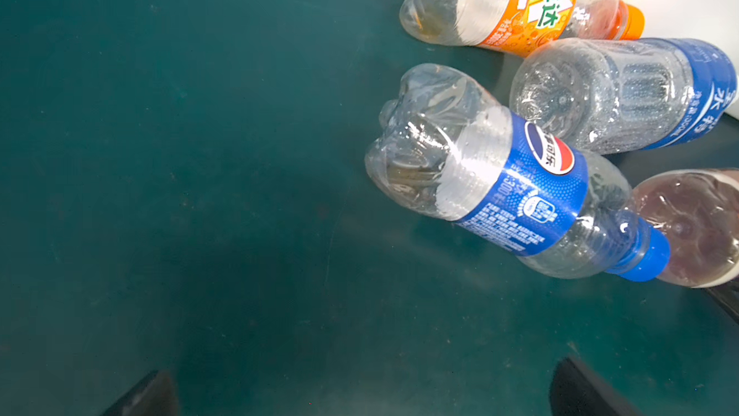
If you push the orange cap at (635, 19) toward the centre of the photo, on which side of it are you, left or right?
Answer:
Right.
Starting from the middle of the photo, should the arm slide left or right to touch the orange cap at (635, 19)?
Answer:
Right.
